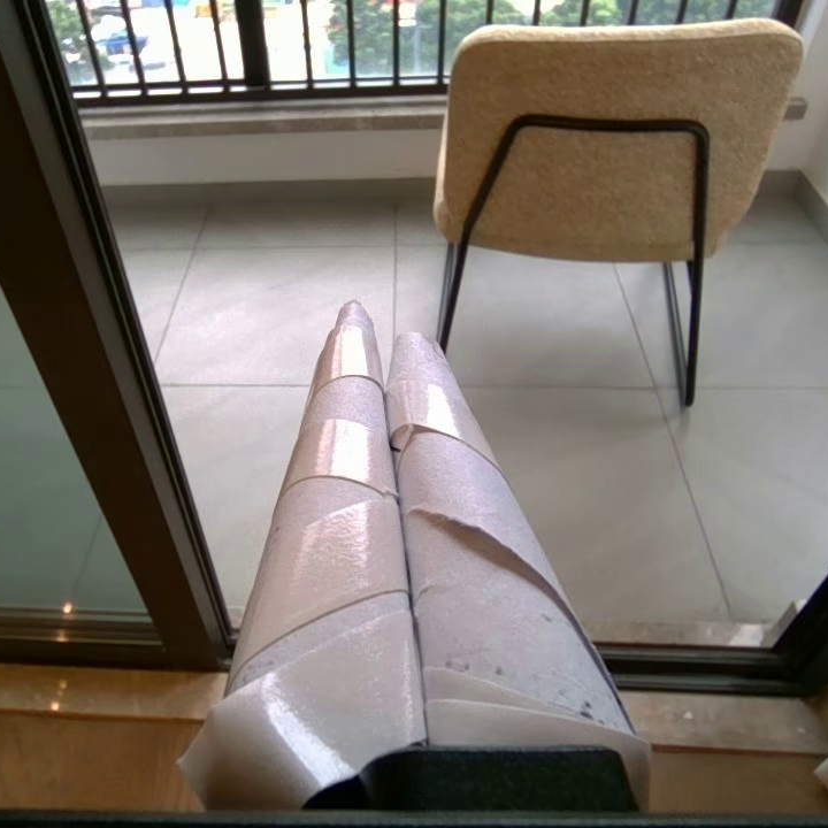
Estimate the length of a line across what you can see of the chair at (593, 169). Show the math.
Physical span ~ 56.3 cm
Endpoints: (443, 121), (743, 217)
Span in the image = sqrt((743 - 443)**2 + (217 - 121)**2) = 315 px
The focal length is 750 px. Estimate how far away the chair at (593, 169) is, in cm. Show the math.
Distance from the camera = focal length * physical span / span in the image = 750 * 56.3 / 315 = 134.0 cm
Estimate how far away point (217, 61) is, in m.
2.145
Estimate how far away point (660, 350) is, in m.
1.778
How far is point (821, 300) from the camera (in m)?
1.867
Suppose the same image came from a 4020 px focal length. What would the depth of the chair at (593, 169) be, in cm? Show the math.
Distance from the camera = focal length * physical span / span in the image = 4020 * 56.3 / 315 = 718.5 cm
